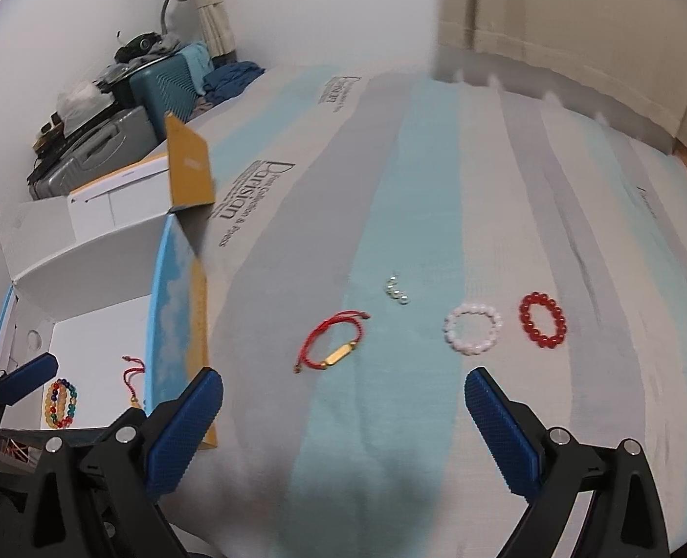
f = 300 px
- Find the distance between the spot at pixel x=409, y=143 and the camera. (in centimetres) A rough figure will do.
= 62
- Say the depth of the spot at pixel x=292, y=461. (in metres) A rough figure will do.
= 0.24
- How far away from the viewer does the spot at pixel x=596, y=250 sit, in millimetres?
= 395
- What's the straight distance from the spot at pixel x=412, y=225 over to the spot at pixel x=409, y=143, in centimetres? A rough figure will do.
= 29
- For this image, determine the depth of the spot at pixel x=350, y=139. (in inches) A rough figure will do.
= 25
